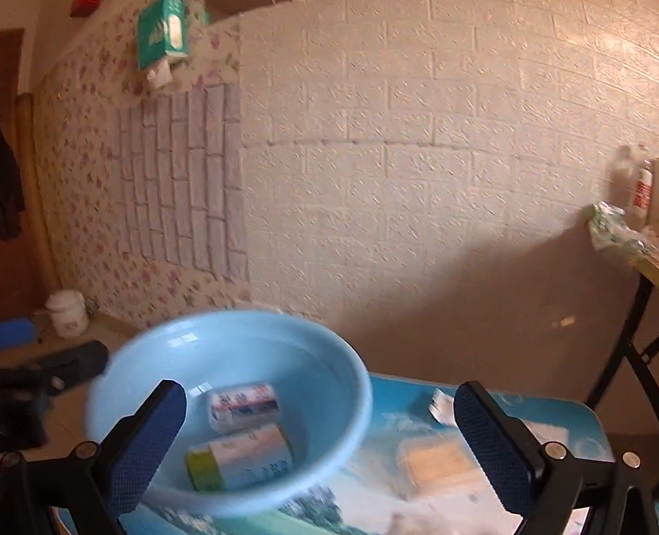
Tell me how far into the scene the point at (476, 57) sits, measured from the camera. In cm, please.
52.7 centimetres
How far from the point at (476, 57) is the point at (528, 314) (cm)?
61.5 centimetres
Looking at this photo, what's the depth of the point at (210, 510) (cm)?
13.4 centimetres
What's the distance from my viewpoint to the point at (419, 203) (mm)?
698 millimetres
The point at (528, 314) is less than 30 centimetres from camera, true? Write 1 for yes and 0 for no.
0
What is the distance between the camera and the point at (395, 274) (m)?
0.778 metres
